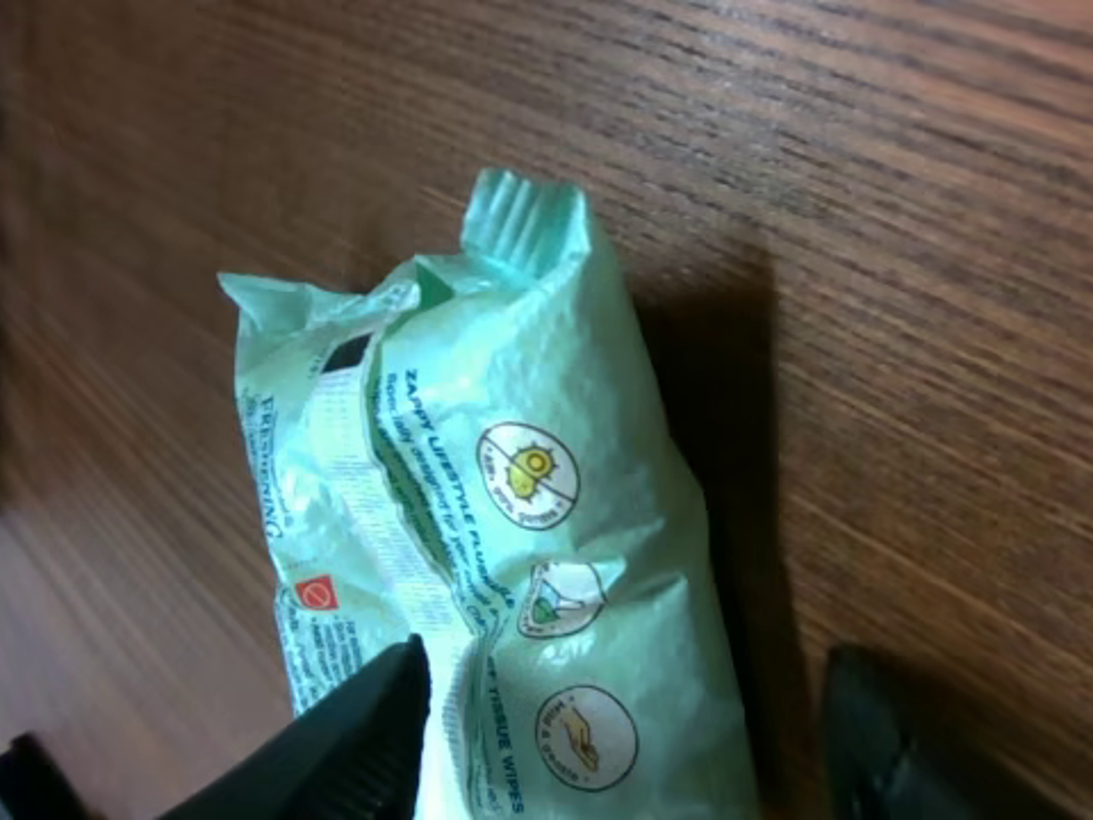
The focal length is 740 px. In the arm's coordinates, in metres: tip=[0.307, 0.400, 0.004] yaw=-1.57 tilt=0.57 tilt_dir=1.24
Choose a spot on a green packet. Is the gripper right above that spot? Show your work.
Green packet: at (483, 499)
Going straight down, the gripper lands at: (624, 678)
Error right in the image ≈ -0.008 m
Error up in the image ≈ 0.028 m
Image right, in the arm's axes = (cos(yaw), sin(yaw)) = (cos(-1.57), sin(-1.57)) = (0.001, -1.000)
Image up, in the arm's axes = (-sin(yaw), cos(yaw)) = (1.000, 0.001)
Move = error right × image right + error up × image up = -0.008 × (0.001, -1.000) + 0.028 × (1.000, 0.001) = (0.028, 0.008) m
New position = tip + move = (0.307, 0.400) + (0.028, 0.008) = (0.335, 0.408) m
Distance to move = √(0.028² + 0.008²) = 0.029 m
Lined up (within 0.02 m)? 0.029 ≥ 0.02, so no
